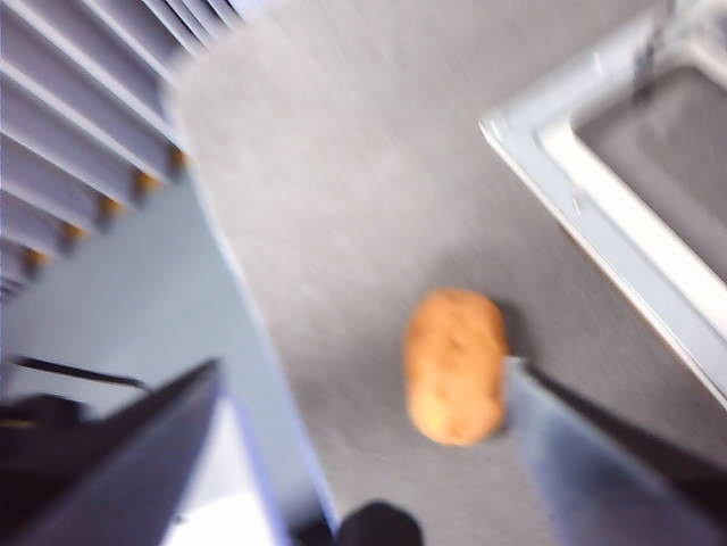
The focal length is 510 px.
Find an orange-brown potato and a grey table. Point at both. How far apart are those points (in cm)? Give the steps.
Orange-brown potato: at (456, 365), depth ≈ 28.5 cm
Grey table: at (341, 171), depth ≈ 42.2 cm
Offset in the image plane ≈ 15.3 cm
Depth offset = 42.2 − 28.5 = 13.7 cm
Total distance = √(offset in the image plane² + depth offset²) = √(15.3² + 13.7²) = 20.5 cm
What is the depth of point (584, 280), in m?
0.333
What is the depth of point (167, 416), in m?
0.096
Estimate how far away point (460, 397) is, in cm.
28.2
